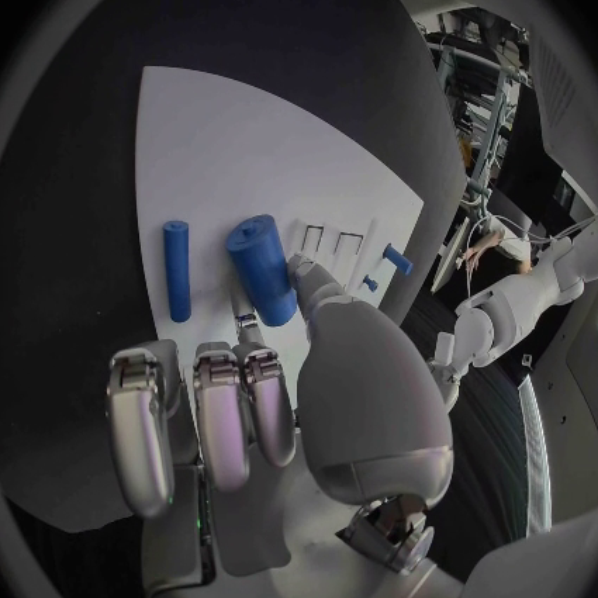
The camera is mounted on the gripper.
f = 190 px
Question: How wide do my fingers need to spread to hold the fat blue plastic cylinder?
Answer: Approx. 3 cm.

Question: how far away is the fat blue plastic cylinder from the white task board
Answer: Approx. 6 cm.

